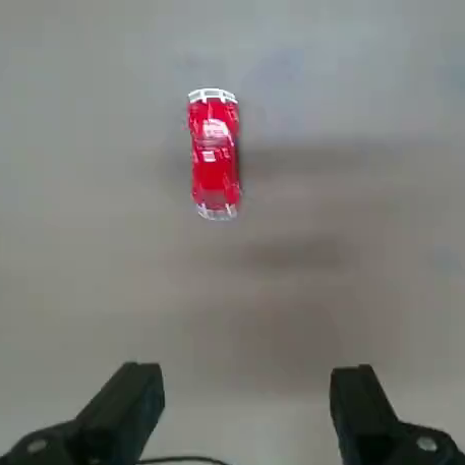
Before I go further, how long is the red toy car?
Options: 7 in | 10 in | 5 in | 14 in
5 in
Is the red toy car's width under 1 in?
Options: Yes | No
No
